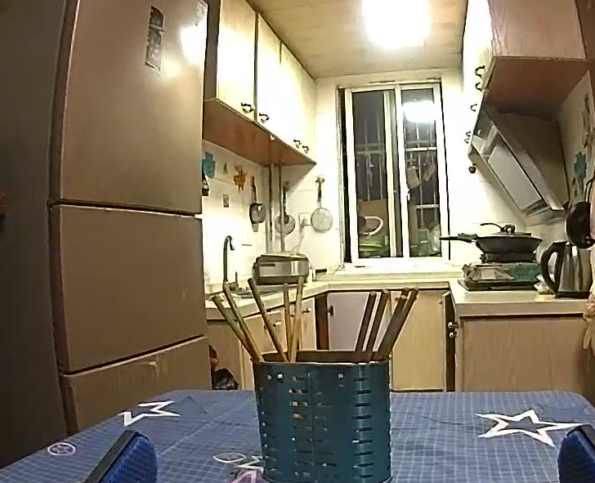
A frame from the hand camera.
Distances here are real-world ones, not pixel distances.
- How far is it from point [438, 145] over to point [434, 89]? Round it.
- It comes to 0.4 metres.
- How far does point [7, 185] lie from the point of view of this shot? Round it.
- Depth: 1.0 metres.
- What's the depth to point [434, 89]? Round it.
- That's 3.6 metres.
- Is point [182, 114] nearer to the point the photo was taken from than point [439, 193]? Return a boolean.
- True
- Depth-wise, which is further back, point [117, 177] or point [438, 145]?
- That's point [438, 145].
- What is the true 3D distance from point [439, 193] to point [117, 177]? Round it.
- Roughly 2.9 metres in a straight line.
